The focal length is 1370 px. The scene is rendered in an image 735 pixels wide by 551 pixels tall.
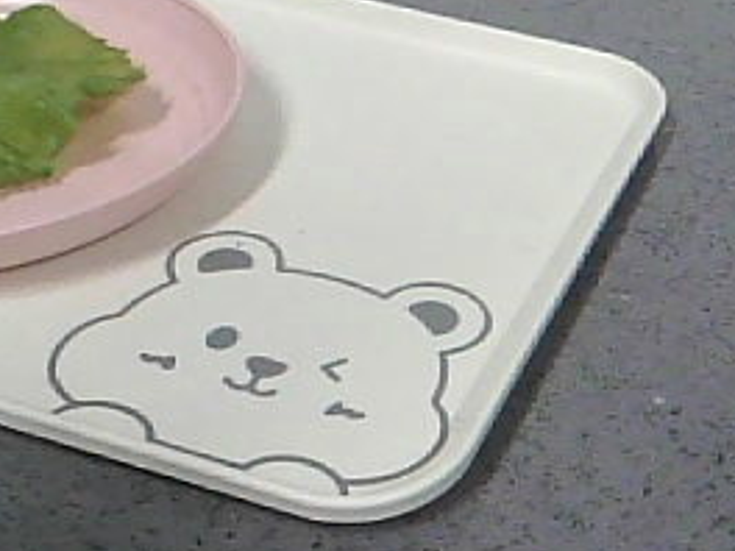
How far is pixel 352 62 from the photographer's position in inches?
21.78

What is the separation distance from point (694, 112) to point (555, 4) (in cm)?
10.8

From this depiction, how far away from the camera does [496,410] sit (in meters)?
0.374

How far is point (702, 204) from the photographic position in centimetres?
48.0

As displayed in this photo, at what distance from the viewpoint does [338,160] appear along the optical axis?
49.3 cm

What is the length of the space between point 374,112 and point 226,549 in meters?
0.220

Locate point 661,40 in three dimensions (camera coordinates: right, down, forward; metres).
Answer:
(0.126, -0.102, 0.586)

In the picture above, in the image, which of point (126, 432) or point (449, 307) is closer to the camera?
point (126, 432)

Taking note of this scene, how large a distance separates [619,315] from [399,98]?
14.8cm

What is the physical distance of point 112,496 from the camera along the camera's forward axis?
36.1 cm

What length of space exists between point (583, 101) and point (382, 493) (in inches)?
9.24

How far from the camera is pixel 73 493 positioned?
36.1 cm

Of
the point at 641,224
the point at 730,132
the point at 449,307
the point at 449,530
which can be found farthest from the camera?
the point at 730,132

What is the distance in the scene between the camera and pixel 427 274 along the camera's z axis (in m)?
0.439

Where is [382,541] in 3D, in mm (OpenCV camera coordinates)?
(4, 67, 348)

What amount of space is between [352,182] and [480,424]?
0.138 meters

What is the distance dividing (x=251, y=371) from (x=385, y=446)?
0.049 m

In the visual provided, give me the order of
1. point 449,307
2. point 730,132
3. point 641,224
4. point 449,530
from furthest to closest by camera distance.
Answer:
1. point 730,132
2. point 641,224
3. point 449,307
4. point 449,530

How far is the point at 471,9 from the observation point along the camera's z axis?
1.991 feet

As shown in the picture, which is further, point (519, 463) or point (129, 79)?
point (129, 79)

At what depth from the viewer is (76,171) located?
0.474 metres

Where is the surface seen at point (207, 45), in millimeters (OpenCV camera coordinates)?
(-57, -83, 515)

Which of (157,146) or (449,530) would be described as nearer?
(449,530)
